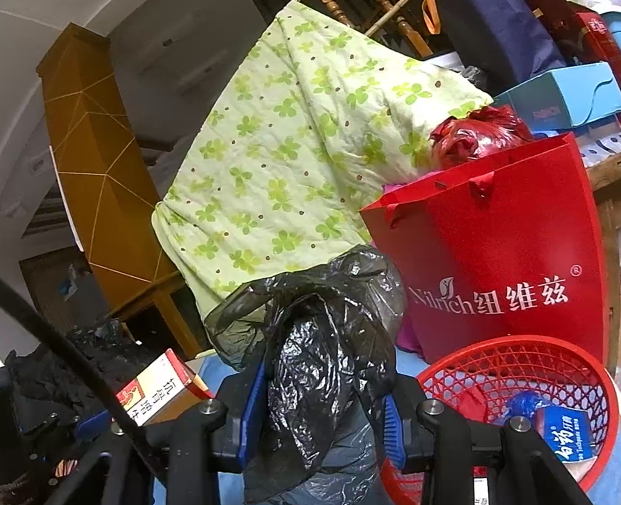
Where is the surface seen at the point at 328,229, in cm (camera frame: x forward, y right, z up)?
(120.0, 7.1, 9.2)

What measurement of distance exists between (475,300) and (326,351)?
12.35 inches

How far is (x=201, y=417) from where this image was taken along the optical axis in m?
0.069

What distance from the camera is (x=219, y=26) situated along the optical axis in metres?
2.309

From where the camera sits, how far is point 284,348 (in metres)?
0.097

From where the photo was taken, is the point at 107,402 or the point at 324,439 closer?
the point at 107,402

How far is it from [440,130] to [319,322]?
545mm

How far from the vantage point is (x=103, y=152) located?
3.798ft

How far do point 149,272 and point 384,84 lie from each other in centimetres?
118.9

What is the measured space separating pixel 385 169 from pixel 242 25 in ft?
9.490

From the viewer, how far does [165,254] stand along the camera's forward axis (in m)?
1.356

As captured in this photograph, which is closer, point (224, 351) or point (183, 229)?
point (224, 351)

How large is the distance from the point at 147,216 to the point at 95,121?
62.1 cm

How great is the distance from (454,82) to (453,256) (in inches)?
20.54

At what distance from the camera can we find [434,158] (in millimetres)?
536

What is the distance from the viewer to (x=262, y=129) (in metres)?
1.220

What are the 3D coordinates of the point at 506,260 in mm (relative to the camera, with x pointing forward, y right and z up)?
(279, 215, -6)

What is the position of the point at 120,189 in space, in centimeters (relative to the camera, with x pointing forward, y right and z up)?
(121.3, -90.9, 31.2)

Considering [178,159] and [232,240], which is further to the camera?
[178,159]

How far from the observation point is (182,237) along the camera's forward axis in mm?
1313

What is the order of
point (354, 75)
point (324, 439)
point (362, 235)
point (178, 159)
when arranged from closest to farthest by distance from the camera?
point (324, 439) → point (354, 75) → point (362, 235) → point (178, 159)

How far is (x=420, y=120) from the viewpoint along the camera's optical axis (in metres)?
0.620

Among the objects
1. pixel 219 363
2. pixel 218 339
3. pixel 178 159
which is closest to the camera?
pixel 218 339
